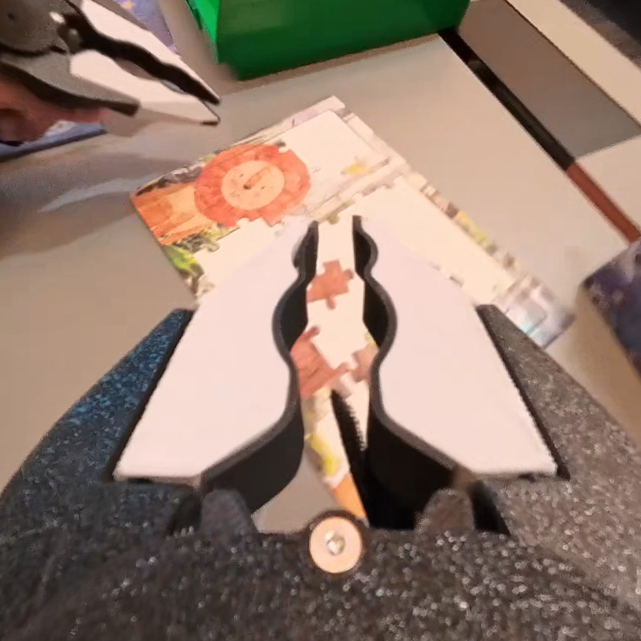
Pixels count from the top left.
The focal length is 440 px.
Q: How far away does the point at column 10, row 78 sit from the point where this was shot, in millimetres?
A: Approximately 252mm
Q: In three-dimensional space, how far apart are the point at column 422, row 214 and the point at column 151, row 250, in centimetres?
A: Approximately 22.0cm
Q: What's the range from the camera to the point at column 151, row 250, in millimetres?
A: Approximately 342mm
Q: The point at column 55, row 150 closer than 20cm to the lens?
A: Nope
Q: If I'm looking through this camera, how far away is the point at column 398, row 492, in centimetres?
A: Approximately 8.0cm
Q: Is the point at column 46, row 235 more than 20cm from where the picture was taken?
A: Yep
